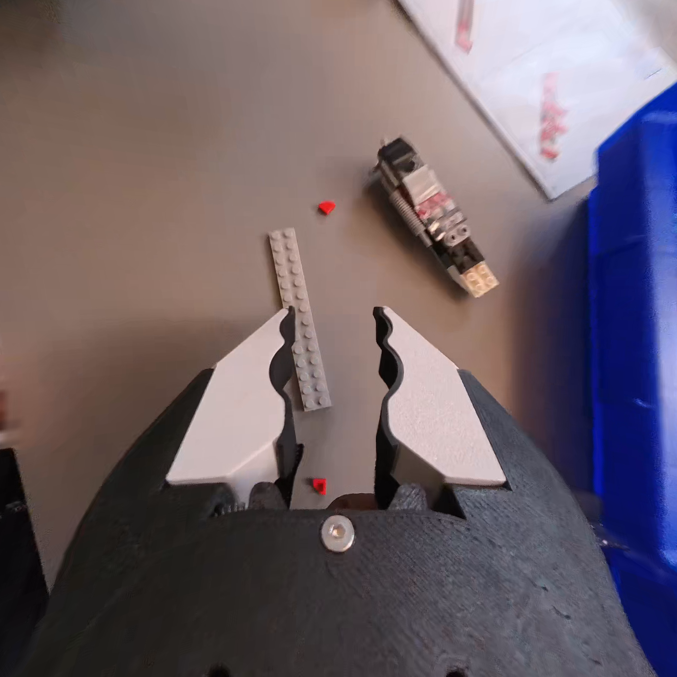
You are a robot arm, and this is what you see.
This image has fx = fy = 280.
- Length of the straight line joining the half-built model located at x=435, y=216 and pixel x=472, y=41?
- 0.146 m
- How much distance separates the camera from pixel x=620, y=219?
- 0.141 m
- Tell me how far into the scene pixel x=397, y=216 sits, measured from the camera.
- 0.182 m
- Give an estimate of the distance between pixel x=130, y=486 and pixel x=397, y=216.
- 0.183 m
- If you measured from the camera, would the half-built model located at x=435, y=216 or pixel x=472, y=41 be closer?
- the half-built model located at x=435, y=216
